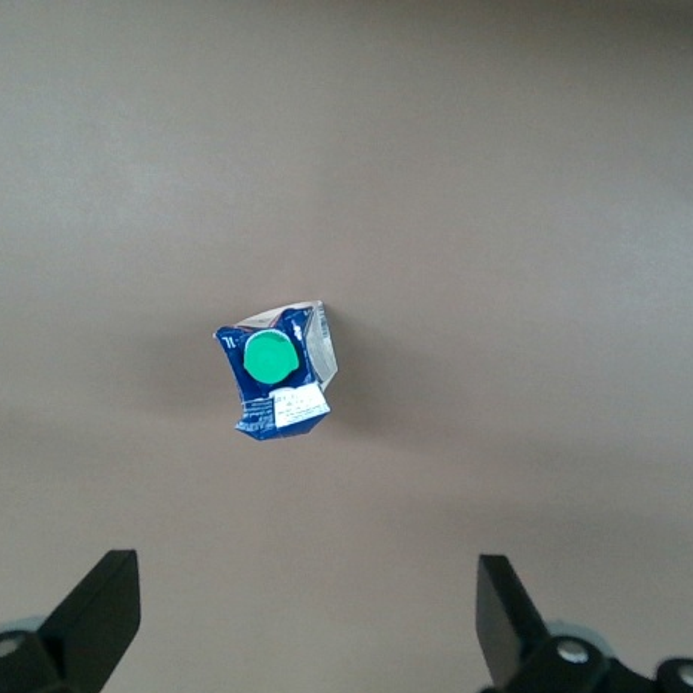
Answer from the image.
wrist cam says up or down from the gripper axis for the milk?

Up.

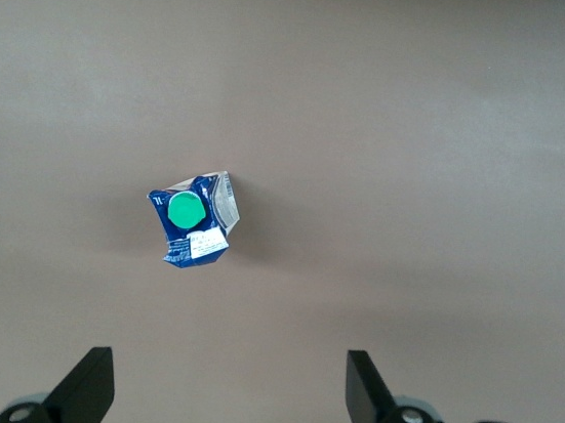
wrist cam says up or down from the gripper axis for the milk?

Up.

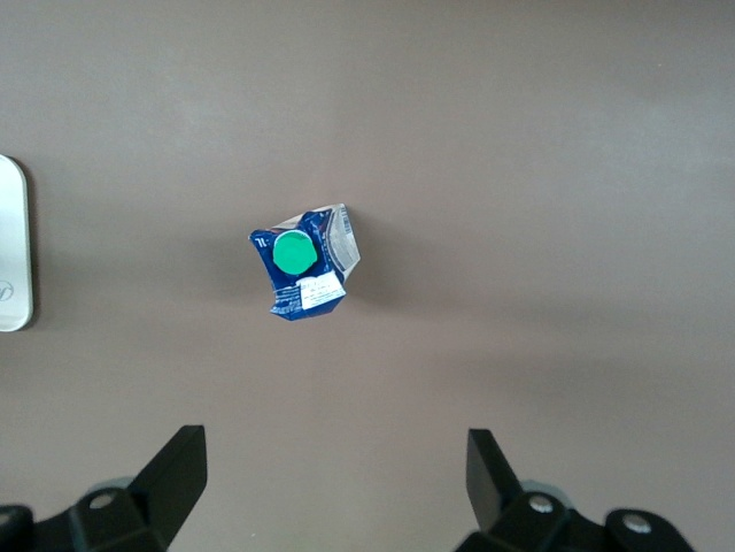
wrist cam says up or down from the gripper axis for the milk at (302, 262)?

Up.

